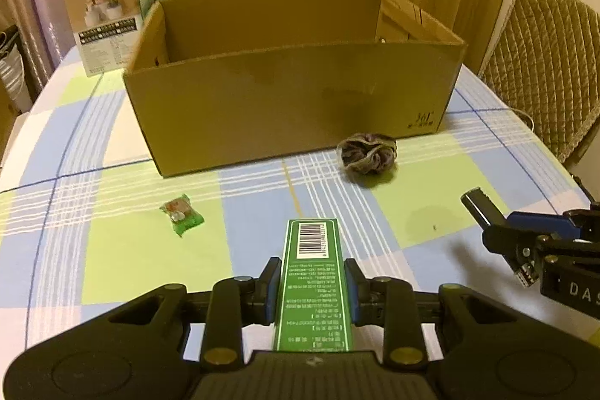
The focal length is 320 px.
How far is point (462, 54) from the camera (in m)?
0.294
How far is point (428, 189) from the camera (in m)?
0.325
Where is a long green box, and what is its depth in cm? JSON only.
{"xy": [312, 322], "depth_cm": 10.8}
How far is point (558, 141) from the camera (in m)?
0.678
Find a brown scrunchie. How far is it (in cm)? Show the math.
Location: (364, 152)
Opposite edges: (337, 153), (396, 153)
Size in pixels = 396 − 337 = 59 px
Actual size ≈ 5.9 cm
Depth = focal length × actual size ÷ size in pixels = 320 × 5.9 ÷ 59 = 32.0 cm
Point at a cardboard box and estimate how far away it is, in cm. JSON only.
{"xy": [248, 73], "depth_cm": 25.0}
